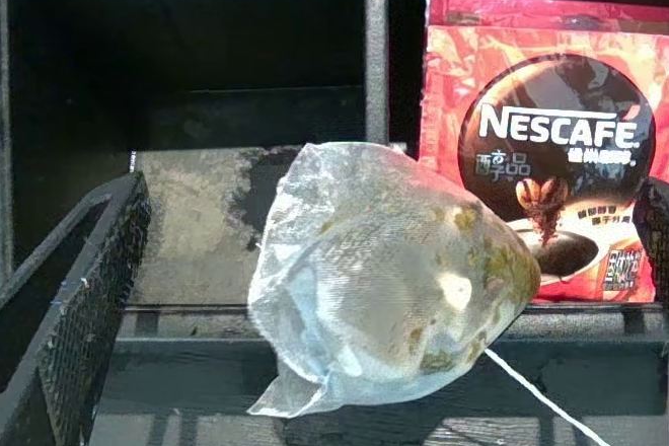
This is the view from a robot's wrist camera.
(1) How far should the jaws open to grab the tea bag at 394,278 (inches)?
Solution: 2 inches
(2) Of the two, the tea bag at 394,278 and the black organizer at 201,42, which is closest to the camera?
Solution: The tea bag
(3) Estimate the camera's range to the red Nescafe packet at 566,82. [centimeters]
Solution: 15 centimeters
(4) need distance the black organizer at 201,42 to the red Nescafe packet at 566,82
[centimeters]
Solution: 9 centimeters
